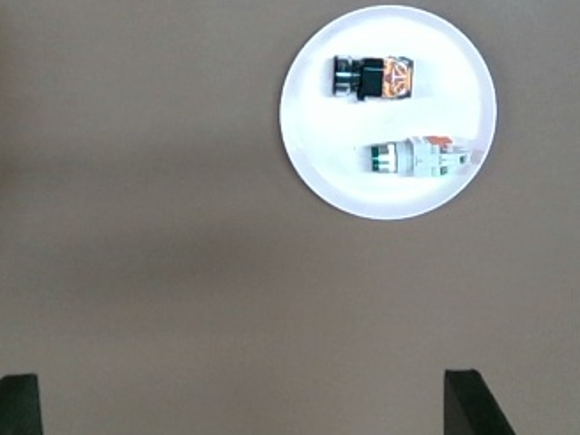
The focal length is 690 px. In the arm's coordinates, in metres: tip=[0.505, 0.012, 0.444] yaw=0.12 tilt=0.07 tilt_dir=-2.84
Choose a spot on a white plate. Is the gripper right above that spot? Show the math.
White plate: at (328, 131)
Going straight down, the gripper lands at: (303, 138)
Offset right in the picture ~ 0.022 m
Offset up in the picture ~ 0.005 m
Picture right, in the arm's axes = (cos(yaw), sin(yaw)) = (cos(0.12), sin(0.12)) = (0.993, 0.120)
Picture up, in the arm's axes = (-sin(yaw), cos(yaw)) = (-0.120, 0.993)
Move = offset right * picture right + offset up * picture up = 0.022 * (0.993, 0.120) + 0.005 * (-0.120, 0.993) = (0.021, 0.008) m
New position = tip + move = (0.505, 0.012) + (0.021, 0.008) = (0.526, 0.020) m
Distance to move = sqrt(0.021**2 + 0.008**2) = 0.022 m
Lined up (within 0.02 m)? 0.022 >= 0.02, so no
